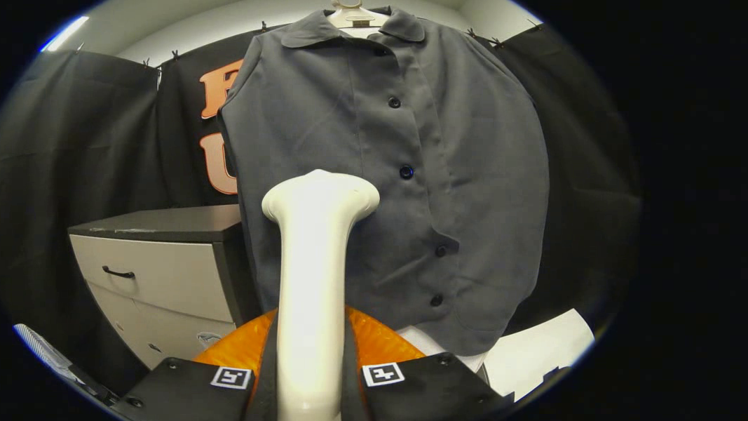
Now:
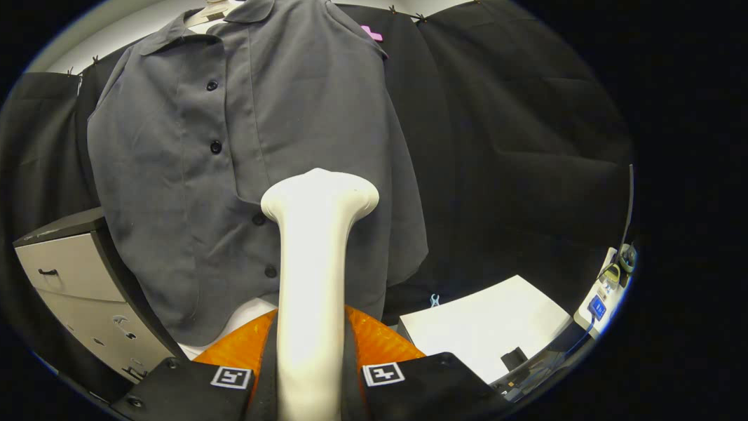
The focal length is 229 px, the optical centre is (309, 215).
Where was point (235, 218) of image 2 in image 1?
[422, 249]
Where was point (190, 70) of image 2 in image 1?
[361, 78]
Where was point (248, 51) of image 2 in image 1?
[422, 73]
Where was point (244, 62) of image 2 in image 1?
[422, 85]
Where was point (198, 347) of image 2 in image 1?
hidden
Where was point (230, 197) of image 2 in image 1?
[423, 227]
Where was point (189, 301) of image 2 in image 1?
hidden
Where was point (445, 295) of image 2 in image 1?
[507, 330]
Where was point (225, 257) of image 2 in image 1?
[393, 287]
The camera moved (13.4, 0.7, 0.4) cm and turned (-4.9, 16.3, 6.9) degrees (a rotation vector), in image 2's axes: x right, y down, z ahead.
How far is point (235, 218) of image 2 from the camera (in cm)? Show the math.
Same point in image 1: (422, 249)
Lens distortion: too large to triangulate
Depth: about 24.3 cm
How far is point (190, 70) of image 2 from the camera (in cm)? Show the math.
Same point in image 1: (361, 78)
Lens distortion: too large to triangulate
Depth: about 21.0 cm
